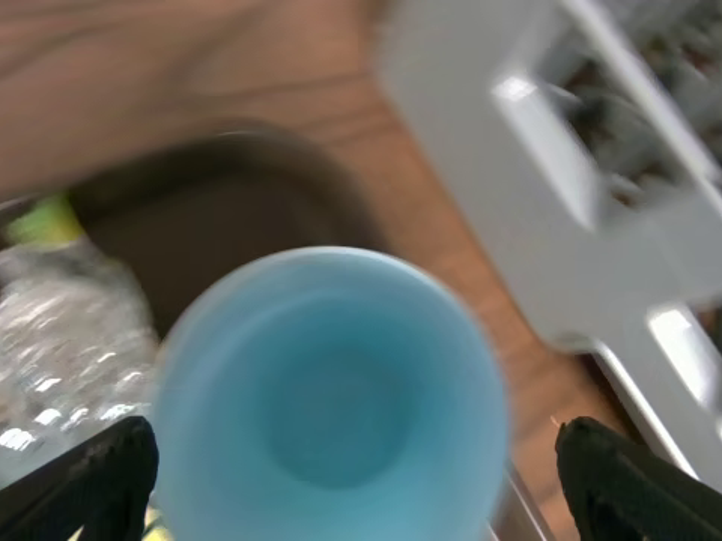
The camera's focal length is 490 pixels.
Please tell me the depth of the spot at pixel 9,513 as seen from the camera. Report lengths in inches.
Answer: 2.4 inches
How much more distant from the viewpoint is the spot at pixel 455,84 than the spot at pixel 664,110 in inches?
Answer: 2.4 inches
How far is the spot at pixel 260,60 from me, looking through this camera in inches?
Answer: 8.9 inches
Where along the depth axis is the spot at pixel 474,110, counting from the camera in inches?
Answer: 7.5 inches
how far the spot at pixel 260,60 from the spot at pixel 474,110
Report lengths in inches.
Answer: 4.1 inches
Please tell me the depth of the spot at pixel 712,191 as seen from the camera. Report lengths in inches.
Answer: 5.1 inches
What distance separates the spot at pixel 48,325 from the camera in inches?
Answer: 5.6 inches
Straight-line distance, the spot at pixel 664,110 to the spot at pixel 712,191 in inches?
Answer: 1.0 inches
